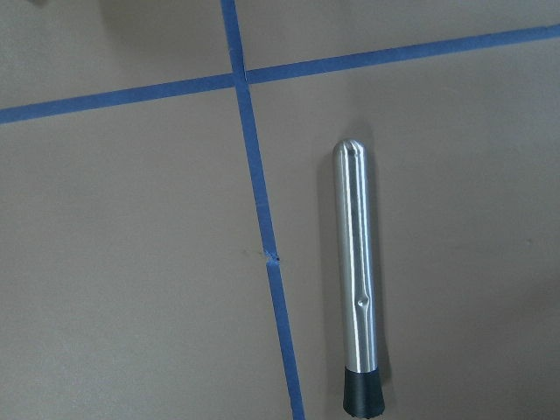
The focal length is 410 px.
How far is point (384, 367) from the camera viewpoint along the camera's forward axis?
33.2cm

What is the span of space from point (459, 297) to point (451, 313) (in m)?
0.01

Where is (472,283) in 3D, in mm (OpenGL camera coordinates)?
(155, -57, -328)

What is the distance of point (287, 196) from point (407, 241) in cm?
10.1

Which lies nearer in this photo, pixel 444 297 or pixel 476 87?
pixel 476 87

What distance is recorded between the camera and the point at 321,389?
0.33 meters

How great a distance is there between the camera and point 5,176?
11.53 inches

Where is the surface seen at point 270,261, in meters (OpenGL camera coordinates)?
(-0.007, -0.038, -0.314)

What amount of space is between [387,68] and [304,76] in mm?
61

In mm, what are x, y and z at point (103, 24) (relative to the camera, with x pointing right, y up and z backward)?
(-124, 131, -284)

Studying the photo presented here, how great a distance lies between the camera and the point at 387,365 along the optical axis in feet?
1.09

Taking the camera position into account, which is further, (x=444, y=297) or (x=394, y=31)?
(x=444, y=297)

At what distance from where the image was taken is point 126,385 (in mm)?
319

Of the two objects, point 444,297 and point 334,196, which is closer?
point 334,196

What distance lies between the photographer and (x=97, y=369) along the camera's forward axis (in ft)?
1.04

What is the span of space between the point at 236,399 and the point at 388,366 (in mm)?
126

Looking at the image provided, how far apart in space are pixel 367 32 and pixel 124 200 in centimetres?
21.7

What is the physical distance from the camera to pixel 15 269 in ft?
0.99

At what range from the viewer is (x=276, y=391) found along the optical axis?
328 mm

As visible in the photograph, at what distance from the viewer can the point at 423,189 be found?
1.033 ft

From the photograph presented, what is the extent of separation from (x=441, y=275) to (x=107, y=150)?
27.3 centimetres
